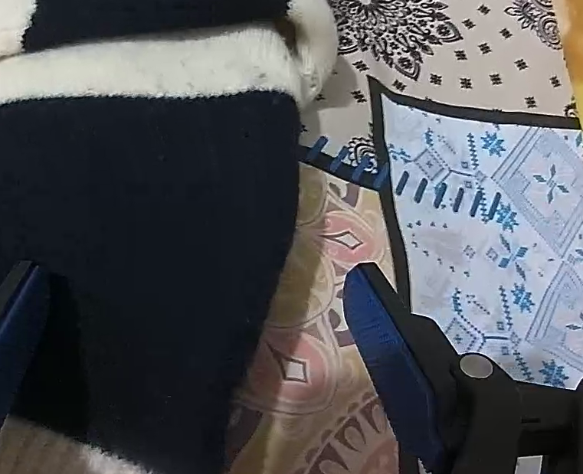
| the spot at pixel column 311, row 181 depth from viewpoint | 6 in |
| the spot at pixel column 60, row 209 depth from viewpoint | 5 in |
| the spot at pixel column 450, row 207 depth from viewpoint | 7 in |
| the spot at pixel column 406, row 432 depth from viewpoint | 3 in |
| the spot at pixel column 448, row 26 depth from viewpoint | 9 in |
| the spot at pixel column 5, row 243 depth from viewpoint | 4 in |
